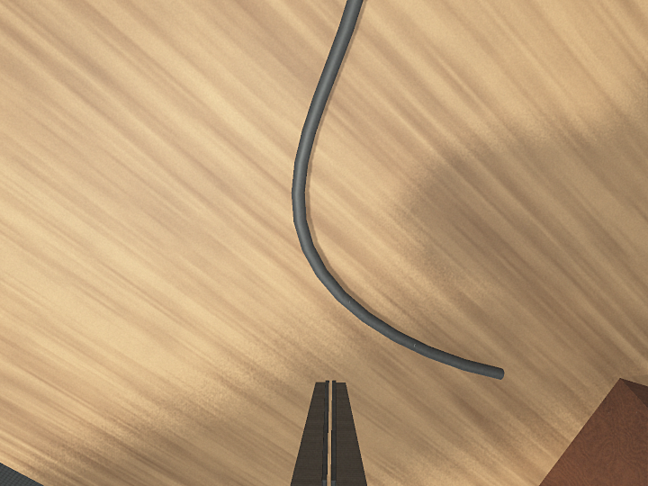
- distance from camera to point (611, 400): 0.25m
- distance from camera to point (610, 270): 0.22m
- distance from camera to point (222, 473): 0.28m
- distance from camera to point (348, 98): 0.19m
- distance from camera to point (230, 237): 0.21m
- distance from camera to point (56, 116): 0.19m
